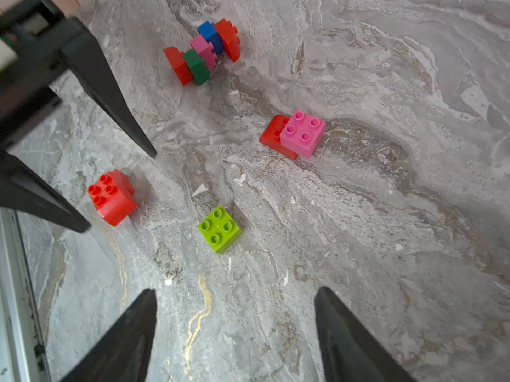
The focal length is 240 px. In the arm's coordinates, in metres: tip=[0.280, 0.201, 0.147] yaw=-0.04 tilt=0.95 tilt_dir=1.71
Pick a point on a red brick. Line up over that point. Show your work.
Red brick: at (112, 197)
Spot straight below the gripper: (275, 299)
Offset right in the picture: about -0.166 m
Offset up in the picture: about 0.089 m
Picture right, in the arm's axes = (cos(yaw), sin(yaw)) = (cos(-0.04), sin(-0.04)) = (0.999, -0.040)
Picture up, in the arm's axes = (-sin(yaw), cos(yaw)) = (0.040, 0.999)
Move = offset right * picture right + offset up * picture up = -0.166 * (0.999, -0.040) + 0.089 * (0.040, 0.999) = (-0.162, 0.096) m
Goal = tip + move = (0.280, 0.201) + (-0.162, 0.096) = (0.118, 0.297) m
Distance to move = sqrt((-0.162)^2 + 0.096^2) = 0.188 m
Already lined up (within 0.02 m)? 0.188 >= 0.02, so no
